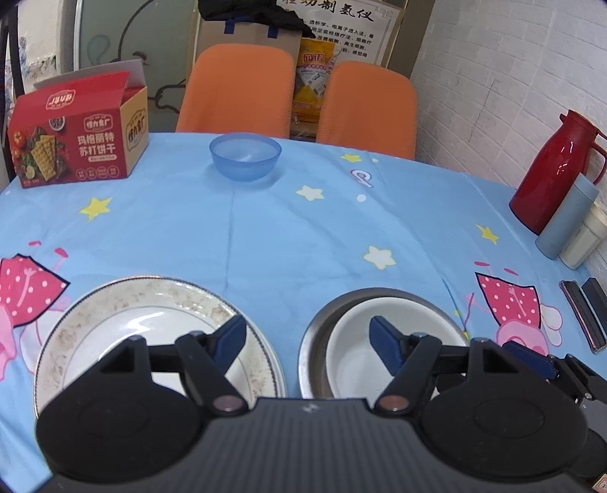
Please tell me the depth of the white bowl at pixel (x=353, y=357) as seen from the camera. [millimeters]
222 millimeters
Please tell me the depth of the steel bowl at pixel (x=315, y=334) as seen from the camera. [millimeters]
185 millimeters
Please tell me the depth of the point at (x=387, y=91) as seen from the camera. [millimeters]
865 millimeters
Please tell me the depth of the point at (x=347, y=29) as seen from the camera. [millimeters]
1011 millimeters
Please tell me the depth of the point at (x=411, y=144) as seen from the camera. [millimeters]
957 millimeters
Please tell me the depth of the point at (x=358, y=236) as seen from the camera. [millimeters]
341 millimeters
